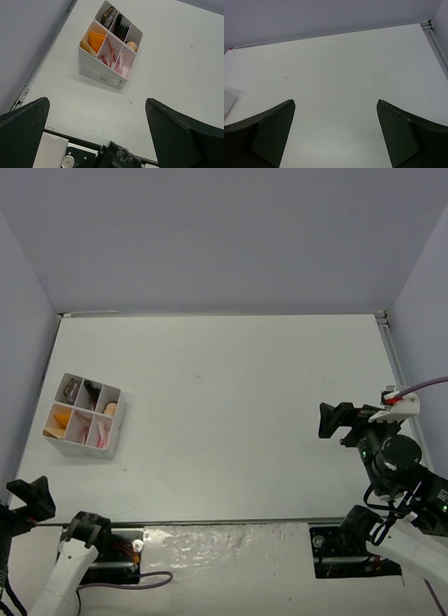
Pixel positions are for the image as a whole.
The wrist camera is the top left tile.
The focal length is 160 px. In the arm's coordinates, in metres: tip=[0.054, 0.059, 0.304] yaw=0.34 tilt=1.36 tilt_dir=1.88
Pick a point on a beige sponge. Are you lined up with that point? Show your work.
Beige sponge: pixel (131, 45)
Spot straight below the gripper: (84, 141)
Gap right in the picture ≈ 0.122 m
Gap up in the picture ≈ 0.271 m
Picture right, in the arm's axes = (cos(yaw), sin(yaw)) = (cos(0.34), sin(0.34)) = (0.943, 0.333)
Picture up, in the arm's axes = (-sin(yaw), cos(yaw)) = (-0.333, 0.943)
Move = gap right · picture right + gap up · picture up = 0.122 · (0.943, 0.333) + 0.271 · (-0.333, 0.943) = (0.025, 0.296) m
Goal = tip + move = (0.054, 0.059) + (0.025, 0.296) = (0.079, 0.355) m
Distance to move = √(0.025² + 0.296²) = 0.297 m
Lined up (within 0.02 m)? 0.297 ≥ 0.02, so no
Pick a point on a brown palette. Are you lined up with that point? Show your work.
Brown palette: pixel (108, 16)
Spot straight below the gripper: (84, 141)
Gap right in the picture ≈ 0.041 m
Gap up in the picture ≈ 0.304 m
Picture right, in the arm's axes = (cos(yaw), sin(yaw)) = (cos(0.34), sin(0.34)) = (0.943, 0.333)
Picture up, in the arm's axes = (-sin(yaw), cos(yaw)) = (-0.333, 0.943)
Move = gap right · picture right + gap up · picture up = 0.041 · (0.943, 0.333) + 0.304 · (-0.333, 0.943) = (-0.063, 0.300) m
Goal = tip + move = (0.054, 0.059) + (-0.063, 0.300) = (-0.009, 0.359) m
Distance to move = √((-0.063)² + 0.300²) = 0.307 m
Lined up (within 0.02 m)? 0.307 ≥ 0.02, so no
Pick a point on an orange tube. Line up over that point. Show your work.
Orange tube: pixel (96, 40)
Spot straight below the gripper: (84, 141)
Gap right in the picture ≈ 0.012 m
Gap up in the picture ≈ 0.244 m
Picture right, in the arm's axes = (cos(yaw), sin(yaw)) = (cos(0.34), sin(0.34)) = (0.943, 0.333)
Picture up, in the arm's axes = (-sin(yaw), cos(yaw)) = (-0.333, 0.943)
Move = gap right · picture right + gap up · picture up = 0.012 · (0.943, 0.333) + 0.244 · (-0.333, 0.943) = (-0.070, 0.234) m
Goal = tip + move = (0.054, 0.059) + (-0.070, 0.234) = (-0.016, 0.293) m
Distance to move = √((-0.070)² + 0.234²) = 0.244 m
Lined up already (within 0.02 m)? 0.244 ≥ 0.02, so no
